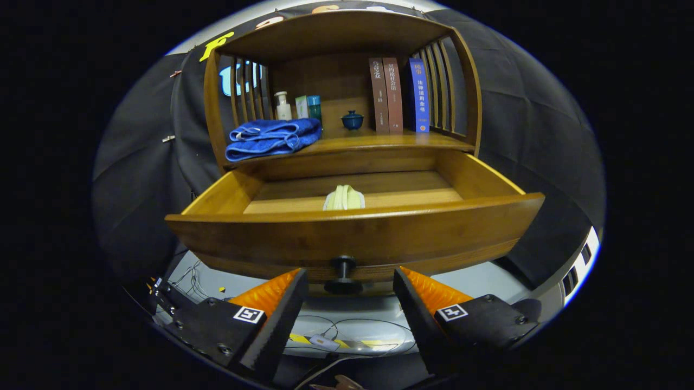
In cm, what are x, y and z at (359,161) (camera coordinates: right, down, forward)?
(2.2, -11.6, 43.2)

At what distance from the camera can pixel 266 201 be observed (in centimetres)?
38.2

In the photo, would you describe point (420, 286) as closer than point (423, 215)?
Yes

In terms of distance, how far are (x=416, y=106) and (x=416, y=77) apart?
0.321ft

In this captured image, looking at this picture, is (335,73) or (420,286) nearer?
(420,286)

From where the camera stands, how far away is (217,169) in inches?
38.00

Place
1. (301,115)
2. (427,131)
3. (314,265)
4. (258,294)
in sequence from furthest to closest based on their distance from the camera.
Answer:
(301,115), (427,131), (314,265), (258,294)

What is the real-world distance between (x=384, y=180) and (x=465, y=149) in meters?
0.21

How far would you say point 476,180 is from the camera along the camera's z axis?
0.26m

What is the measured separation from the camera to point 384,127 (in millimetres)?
435

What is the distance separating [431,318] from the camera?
6.3 centimetres

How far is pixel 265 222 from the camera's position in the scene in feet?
0.43

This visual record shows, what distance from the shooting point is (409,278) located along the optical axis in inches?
4.58

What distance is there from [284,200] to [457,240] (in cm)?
34.5

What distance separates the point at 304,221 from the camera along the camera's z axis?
12.9 cm

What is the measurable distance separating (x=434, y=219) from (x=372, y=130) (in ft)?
1.40

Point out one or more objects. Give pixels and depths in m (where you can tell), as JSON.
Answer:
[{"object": "wooden drawer", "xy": [352, 233], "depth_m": 0.135}, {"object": "folded blue towel", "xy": [271, 138], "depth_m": 0.288}, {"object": "small lidded blue cup", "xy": [352, 120], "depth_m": 0.458}, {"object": "round dark knob", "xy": [342, 266], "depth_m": 0.147}, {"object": "pale folded cloth", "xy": [344, 198]}]

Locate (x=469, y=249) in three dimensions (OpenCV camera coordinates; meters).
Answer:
(0.126, 0.058, 0.152)
